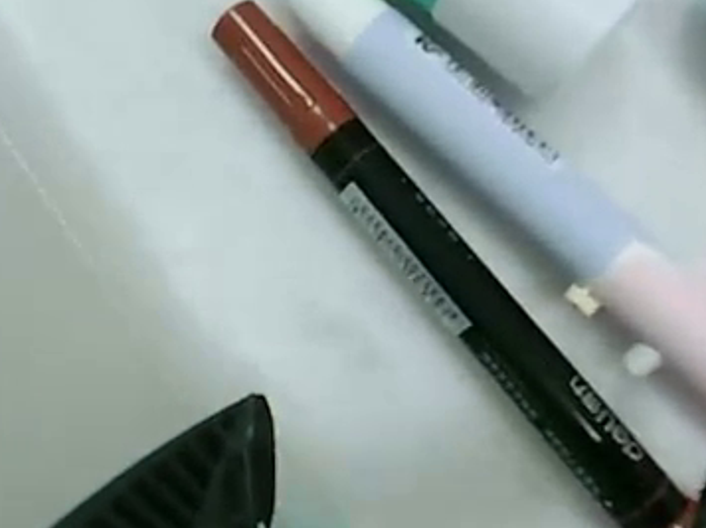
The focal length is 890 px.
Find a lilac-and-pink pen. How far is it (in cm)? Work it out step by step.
Position in the image: (606, 256)
Endpoints: (609, 311), (662, 252)
Size in pixels = sqrt((662 - 609)^2 + (311 - 252)^2) = 79 px
Physical size ≈ 1.2 cm
Depth = focal length * physical size / size in pixels = 890 * 1.2 / 79 = 13.5 cm
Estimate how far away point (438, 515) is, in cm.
15.2
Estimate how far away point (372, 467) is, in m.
0.15
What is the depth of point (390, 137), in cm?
15.1
